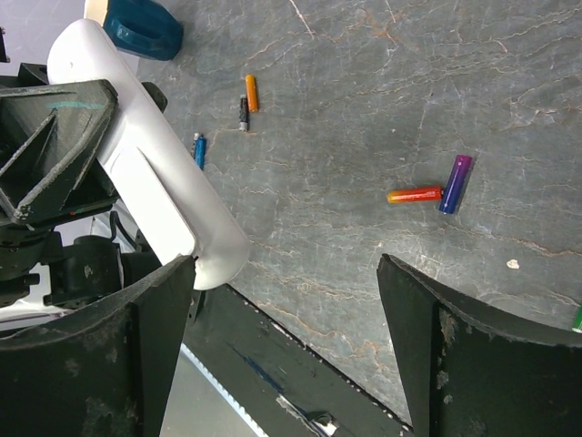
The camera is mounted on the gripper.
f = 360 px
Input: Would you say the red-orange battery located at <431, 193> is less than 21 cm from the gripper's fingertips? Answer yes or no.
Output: yes
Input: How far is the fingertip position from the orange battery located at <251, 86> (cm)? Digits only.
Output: 31.2
